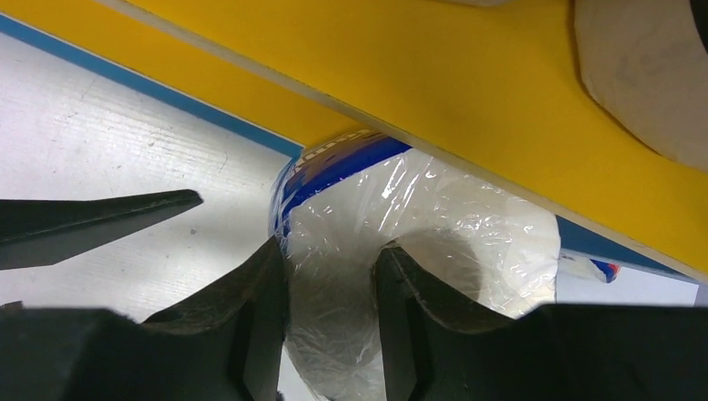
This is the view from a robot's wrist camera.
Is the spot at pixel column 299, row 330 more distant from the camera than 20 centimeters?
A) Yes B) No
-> B
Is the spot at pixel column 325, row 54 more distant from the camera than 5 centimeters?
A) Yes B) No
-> A
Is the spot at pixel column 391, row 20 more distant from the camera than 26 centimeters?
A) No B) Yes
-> A
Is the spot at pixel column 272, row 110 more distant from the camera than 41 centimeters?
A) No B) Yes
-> A
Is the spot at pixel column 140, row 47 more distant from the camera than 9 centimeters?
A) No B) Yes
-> B
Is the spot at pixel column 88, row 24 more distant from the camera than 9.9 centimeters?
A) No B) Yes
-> B
